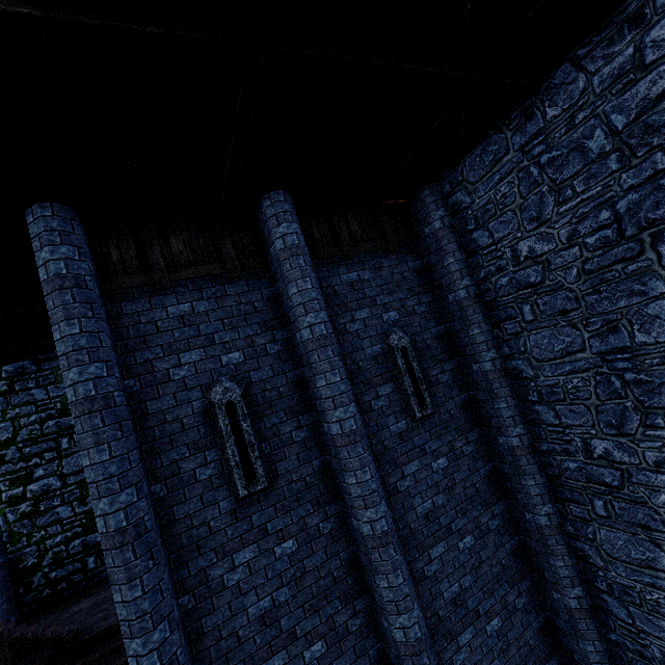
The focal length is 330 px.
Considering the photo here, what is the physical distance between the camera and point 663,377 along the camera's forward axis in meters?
4.41

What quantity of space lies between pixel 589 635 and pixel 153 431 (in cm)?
831

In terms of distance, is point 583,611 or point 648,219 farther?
point 583,611

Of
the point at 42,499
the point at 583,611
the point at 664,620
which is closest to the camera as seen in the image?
the point at 664,620

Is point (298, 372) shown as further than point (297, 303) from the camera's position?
Yes

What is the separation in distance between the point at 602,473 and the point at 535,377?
1.73 m

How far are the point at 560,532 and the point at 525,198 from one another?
598cm

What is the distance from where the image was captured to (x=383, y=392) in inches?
246

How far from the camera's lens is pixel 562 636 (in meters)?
6.38

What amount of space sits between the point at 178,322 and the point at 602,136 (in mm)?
6455

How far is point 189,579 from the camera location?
14.7 ft

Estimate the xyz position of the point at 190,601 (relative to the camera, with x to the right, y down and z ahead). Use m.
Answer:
(-1.90, 3.59, 4.45)

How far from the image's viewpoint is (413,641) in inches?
183

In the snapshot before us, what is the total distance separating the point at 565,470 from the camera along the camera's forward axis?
5.91m

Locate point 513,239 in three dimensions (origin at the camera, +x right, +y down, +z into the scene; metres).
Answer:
(3.14, -1.61, 5.76)

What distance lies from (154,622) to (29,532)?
8.92m

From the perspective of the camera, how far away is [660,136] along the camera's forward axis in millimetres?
3918

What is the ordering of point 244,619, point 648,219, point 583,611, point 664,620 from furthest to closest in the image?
1. point 583,611
2. point 664,620
3. point 244,619
4. point 648,219

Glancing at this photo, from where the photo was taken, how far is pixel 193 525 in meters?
4.64

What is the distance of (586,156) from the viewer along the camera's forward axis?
459 cm

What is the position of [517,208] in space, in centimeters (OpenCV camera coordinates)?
(311, -208, 557)

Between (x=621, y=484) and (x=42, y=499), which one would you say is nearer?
(x=621, y=484)

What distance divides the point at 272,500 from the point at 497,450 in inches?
179
